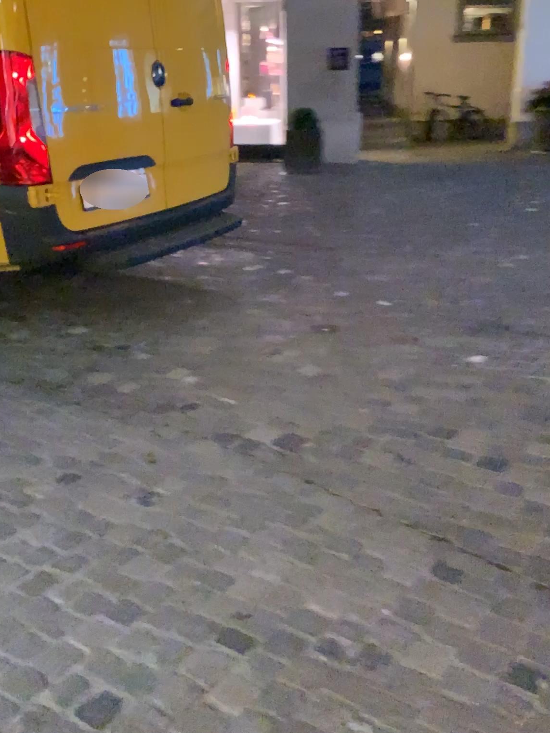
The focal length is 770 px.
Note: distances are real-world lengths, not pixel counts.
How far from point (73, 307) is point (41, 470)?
1939mm

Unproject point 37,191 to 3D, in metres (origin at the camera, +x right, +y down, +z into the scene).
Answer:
(-1.07, -0.79, 3.43)

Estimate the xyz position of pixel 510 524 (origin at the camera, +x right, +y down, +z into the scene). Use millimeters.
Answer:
(713, 477, 2355)

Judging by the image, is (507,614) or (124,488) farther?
(124,488)

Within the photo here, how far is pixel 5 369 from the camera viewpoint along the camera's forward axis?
11.8 ft

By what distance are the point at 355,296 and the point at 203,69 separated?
153cm

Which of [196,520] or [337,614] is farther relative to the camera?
[196,520]

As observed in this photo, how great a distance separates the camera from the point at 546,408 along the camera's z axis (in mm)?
3076

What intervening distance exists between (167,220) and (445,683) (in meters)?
2.81

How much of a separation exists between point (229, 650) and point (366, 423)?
134 centimetres

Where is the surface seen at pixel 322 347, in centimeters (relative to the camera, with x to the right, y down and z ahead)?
(23, -9, 375)

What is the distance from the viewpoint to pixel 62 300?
15.1ft

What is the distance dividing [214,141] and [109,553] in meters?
2.57

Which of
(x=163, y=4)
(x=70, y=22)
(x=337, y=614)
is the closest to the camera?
(x=337, y=614)

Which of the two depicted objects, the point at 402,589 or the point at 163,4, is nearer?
the point at 402,589

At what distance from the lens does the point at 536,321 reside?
161 inches

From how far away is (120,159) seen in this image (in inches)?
146

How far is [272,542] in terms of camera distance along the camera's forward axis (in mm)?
2291

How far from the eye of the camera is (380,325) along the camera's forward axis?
4.04 metres

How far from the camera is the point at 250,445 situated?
113 inches

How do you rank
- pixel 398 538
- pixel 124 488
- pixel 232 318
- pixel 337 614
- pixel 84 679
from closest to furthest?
pixel 84 679 → pixel 337 614 → pixel 398 538 → pixel 124 488 → pixel 232 318

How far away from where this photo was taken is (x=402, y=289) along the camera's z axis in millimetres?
4665

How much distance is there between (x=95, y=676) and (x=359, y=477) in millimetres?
1177
